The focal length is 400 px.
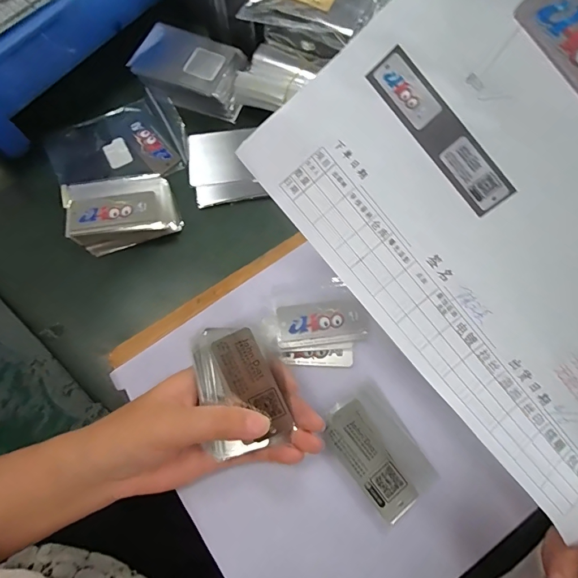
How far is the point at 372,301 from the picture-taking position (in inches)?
8.56

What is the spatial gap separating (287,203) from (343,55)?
0.078m

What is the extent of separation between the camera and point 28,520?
257 millimetres

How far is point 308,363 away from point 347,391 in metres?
0.035

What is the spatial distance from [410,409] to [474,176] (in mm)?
172

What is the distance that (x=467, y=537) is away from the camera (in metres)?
0.266

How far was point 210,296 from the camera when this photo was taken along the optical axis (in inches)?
12.53

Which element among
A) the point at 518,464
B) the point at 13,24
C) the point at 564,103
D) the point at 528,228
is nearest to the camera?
the point at 564,103

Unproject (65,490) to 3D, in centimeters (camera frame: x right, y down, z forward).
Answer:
(-13.7, 12.4, 24.7)

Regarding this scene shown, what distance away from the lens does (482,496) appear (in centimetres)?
27.4

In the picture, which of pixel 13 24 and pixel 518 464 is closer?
pixel 518 464

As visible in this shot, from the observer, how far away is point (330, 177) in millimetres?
212

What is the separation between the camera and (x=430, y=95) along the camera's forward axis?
0.196 meters

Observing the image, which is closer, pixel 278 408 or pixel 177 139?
pixel 278 408

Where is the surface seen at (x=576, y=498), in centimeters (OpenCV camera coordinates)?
(15.6, 11.4, 21.7)

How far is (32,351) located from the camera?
42.02 inches

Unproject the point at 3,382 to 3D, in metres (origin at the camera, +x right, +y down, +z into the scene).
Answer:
(-0.743, 0.242, 1.041)

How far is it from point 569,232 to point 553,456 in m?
0.124

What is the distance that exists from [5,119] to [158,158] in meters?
0.130

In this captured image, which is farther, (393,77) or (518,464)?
(518,464)

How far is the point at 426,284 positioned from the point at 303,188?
0.084m

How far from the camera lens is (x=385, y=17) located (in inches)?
7.57

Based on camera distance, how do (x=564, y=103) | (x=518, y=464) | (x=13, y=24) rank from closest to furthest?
(x=564, y=103), (x=518, y=464), (x=13, y=24)
